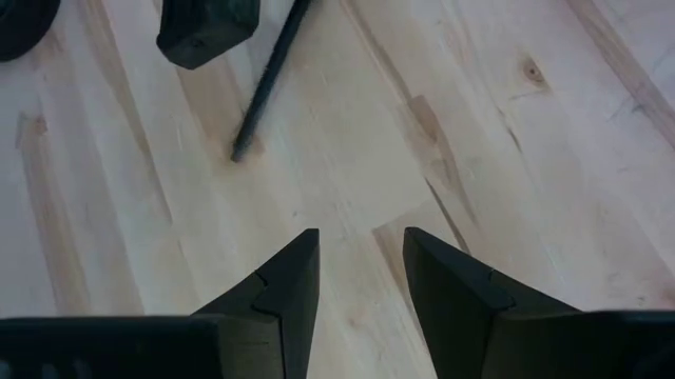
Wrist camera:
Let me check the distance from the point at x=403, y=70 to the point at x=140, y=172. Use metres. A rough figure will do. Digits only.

0.21

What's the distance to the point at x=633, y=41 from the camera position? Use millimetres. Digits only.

188

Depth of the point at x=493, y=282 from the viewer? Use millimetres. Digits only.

68

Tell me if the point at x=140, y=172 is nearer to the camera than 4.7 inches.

no

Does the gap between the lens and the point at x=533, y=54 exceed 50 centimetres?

no

